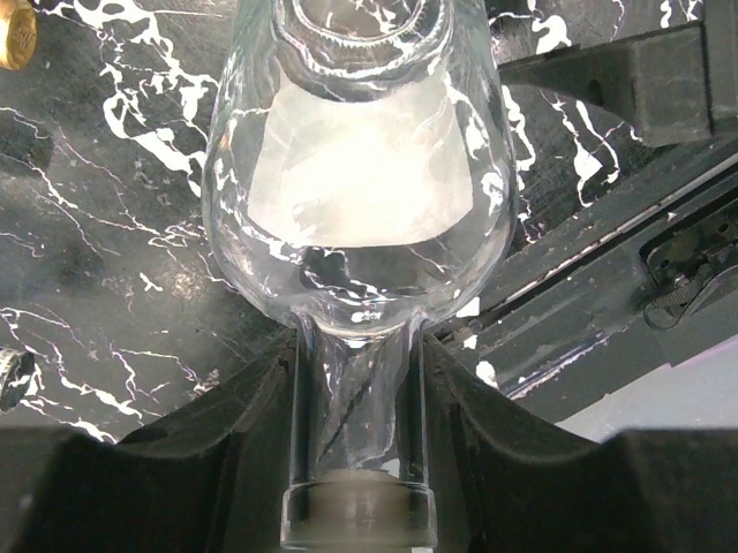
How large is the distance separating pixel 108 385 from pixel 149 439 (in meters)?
0.311

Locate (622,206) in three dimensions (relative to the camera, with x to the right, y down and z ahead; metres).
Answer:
(0.158, -0.043, 0.310)

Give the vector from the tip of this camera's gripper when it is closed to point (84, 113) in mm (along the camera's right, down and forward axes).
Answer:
(-141, -102, 101)

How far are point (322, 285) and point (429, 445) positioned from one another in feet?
0.147

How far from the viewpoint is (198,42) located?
24.0 centimetres

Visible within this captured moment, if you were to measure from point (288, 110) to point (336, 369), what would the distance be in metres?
0.067

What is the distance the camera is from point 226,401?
9.0cm

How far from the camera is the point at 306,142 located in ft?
0.418

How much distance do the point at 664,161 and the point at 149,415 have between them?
1.237 ft

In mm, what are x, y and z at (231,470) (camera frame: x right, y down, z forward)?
(-18, 26, 65)

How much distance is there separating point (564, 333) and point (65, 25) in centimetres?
34.7

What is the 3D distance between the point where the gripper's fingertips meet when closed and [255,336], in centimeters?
19.4

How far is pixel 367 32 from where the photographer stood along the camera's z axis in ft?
0.420

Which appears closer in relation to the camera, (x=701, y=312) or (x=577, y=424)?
(x=701, y=312)

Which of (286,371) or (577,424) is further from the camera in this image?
(577,424)

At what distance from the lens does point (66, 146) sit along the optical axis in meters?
0.257

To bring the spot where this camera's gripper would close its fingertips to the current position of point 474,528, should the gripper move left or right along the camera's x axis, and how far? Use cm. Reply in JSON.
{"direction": "right", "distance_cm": 1.7}

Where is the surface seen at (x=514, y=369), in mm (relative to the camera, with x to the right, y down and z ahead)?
(108, 69, 368)

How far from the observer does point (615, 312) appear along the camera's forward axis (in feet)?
1.148

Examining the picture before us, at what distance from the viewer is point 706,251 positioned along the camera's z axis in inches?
12.77

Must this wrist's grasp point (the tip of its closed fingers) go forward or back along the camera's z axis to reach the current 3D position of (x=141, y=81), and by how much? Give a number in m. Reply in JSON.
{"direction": "forward", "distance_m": 0.096}

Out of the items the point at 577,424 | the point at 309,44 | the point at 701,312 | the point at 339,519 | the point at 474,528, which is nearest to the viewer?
the point at 474,528

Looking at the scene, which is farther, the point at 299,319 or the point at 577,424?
the point at 577,424

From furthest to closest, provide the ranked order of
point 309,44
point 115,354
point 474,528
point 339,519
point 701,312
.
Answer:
point 701,312 > point 115,354 > point 309,44 > point 339,519 > point 474,528

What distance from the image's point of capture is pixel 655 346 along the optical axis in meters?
0.367

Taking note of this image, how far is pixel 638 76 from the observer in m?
0.101

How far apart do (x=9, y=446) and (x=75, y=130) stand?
269mm
